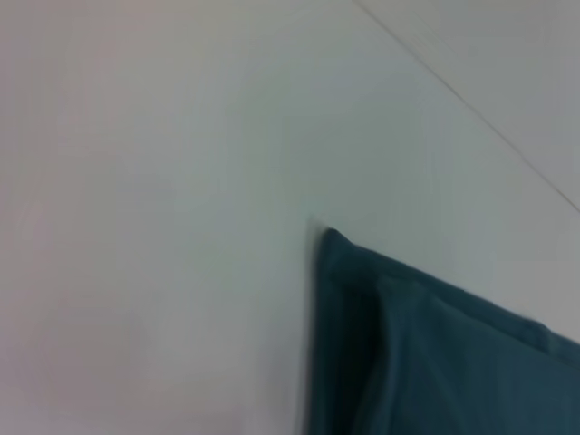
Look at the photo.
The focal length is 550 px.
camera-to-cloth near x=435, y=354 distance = 0.274 metres
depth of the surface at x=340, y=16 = 0.303 metres
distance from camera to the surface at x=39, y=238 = 0.172 metres
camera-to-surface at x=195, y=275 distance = 0.204 metres
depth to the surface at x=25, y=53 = 0.186 metres
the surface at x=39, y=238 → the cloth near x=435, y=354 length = 0.191 metres
